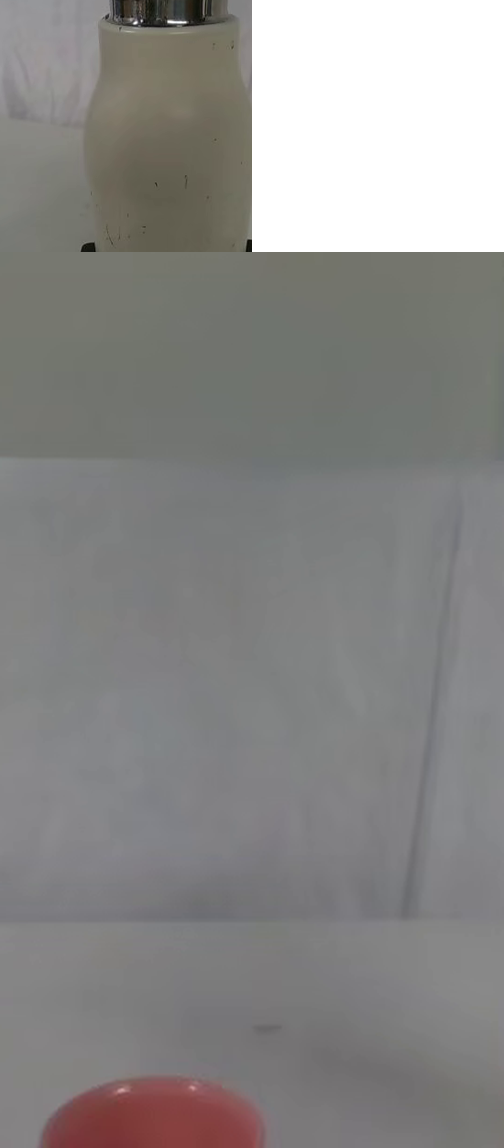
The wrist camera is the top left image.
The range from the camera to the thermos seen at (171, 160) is 11.2cm.
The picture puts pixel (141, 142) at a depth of 11.2cm.
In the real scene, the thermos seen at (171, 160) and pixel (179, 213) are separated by 2.1cm, point to point.
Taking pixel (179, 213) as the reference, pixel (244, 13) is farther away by 32.7cm.
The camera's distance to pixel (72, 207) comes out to 38.1cm.
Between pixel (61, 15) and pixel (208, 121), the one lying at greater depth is pixel (61, 15).
